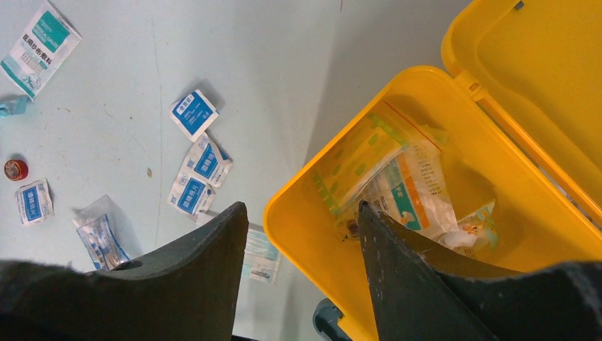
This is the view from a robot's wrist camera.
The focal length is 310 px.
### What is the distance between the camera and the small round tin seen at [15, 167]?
Around 369 mm.

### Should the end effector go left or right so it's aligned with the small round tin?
Left, I think.

